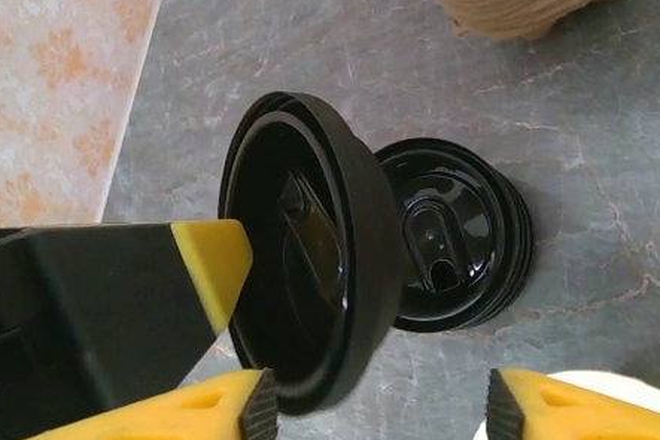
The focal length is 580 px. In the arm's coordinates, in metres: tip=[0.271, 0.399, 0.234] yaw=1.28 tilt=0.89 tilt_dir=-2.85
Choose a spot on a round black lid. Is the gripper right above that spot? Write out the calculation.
Round black lid: pixel (307, 191)
Spot straight below the gripper: (643, 348)
Error right in the image: about -0.069 m
Error up in the image: about 0.053 m
Image right, in the arm's axes = (cos(yaw), sin(yaw)) = (cos(1.28), sin(1.28)) = (0.287, 0.958)
Image up, in the arm's axes = (-sin(yaw), cos(yaw)) = (-0.958, 0.287)
Move = error right * image right + error up * image up = -0.069 * (0.287, 0.958) + 0.053 * (-0.958, 0.287) = (-0.071, -0.051) m
Goal = tip + move = (0.271, 0.399) + (-0.071, -0.051) = (0.200, 0.348) m
Distance to move = sqrt((-0.071)^2 + (-0.051)^2) = 0.087 m
Lined up (within 0.02 m)? 0.087 >= 0.02, so no
